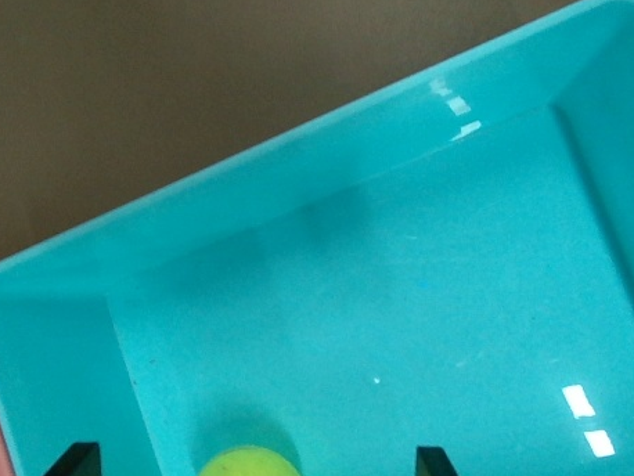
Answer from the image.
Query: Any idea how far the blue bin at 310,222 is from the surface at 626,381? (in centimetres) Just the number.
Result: 19.1
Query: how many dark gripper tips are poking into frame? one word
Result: Two
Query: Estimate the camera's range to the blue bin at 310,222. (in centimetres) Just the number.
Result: 31.9
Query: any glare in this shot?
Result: Yes, there are a few bright white reflections on the right side of the shiny plastic.
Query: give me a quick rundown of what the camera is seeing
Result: The camera is looking down into a turquoise-blue bin on a brown surface. A rounded yellow-green object is partly visible at the bottom edge, near dark gripper tips. A bit of something pinkish shows at the lower left edge.
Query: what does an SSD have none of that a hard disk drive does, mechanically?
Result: Moving parts
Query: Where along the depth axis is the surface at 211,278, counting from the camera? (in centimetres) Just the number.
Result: 32.9
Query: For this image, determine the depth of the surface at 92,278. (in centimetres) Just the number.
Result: 31.3
